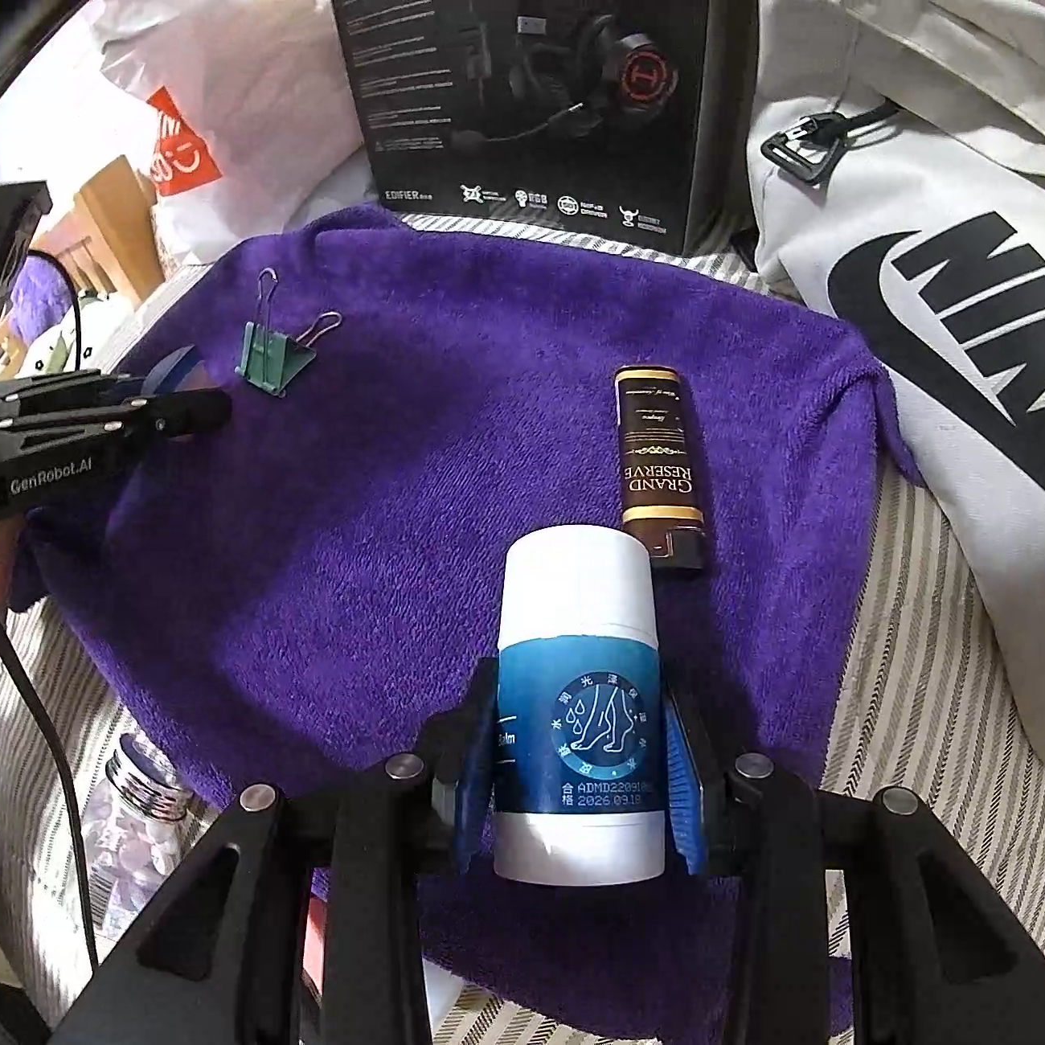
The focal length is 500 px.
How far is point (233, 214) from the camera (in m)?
0.213
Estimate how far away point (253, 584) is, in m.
0.141
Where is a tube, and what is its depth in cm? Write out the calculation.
Position in the image: (659, 459)
Endpoints: (620, 476), (692, 467)
Apparent size = sqrt((692 - 620)^2 + (476 - 467)^2) = 73 px
True size ≈ 2.2 cm
Distance from the camera = focal length * true size / apparent size = 500 * 2.2 / 73 = 15.1 cm
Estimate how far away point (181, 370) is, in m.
0.152
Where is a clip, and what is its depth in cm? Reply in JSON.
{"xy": [276, 362], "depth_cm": 17.2}
